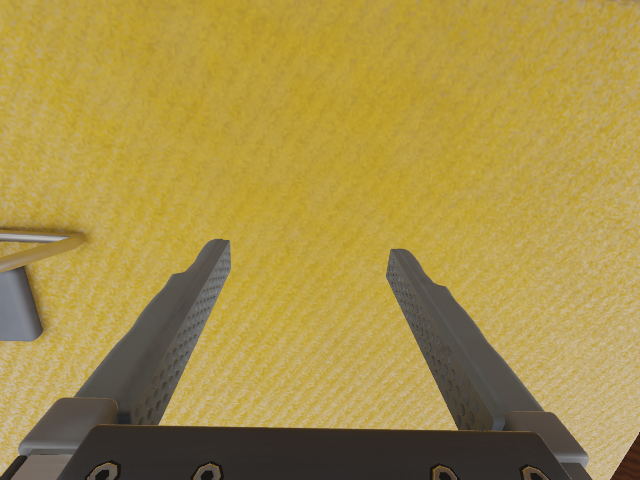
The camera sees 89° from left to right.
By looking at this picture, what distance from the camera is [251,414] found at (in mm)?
561

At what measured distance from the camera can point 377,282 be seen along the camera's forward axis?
47.2cm

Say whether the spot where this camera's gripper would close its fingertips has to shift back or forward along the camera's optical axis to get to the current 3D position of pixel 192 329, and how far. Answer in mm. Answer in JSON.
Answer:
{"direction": "back", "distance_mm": 61}

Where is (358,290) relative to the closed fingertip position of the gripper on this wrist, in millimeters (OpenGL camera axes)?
(61, -64, -308)

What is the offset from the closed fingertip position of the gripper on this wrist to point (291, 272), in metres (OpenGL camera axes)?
(-0.036, -0.036, -0.292)

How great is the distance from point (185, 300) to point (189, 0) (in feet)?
1.190

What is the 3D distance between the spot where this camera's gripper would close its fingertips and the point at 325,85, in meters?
0.276

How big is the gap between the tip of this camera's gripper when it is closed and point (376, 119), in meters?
0.278

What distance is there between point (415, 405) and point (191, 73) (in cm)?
60.5

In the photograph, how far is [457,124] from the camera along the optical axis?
393mm

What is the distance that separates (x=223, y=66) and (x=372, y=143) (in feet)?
0.626

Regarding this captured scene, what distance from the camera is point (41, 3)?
332mm

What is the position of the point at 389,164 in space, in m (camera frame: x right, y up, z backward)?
(0.088, 0.095, -0.408)

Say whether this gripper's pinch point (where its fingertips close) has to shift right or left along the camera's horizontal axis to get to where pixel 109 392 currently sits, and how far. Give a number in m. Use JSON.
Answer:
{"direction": "left", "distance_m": 0.042}

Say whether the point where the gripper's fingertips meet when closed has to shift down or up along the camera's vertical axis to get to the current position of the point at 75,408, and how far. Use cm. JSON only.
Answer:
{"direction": "down", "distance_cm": 2.5}

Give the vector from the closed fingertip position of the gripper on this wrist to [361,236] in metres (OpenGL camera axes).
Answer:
(0.062, 0.015, -0.276)

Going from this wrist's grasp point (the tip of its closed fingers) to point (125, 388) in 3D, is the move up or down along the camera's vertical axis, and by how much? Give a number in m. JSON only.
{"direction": "down", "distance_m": 0.024}

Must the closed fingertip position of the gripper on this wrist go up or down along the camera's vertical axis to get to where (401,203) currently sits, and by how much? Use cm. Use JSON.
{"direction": "up", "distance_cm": 5.8}

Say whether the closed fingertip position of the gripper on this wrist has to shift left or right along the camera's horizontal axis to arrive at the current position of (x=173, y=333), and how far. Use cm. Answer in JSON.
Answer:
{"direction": "left", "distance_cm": 3.8}

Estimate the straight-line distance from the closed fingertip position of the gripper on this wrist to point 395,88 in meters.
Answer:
0.293
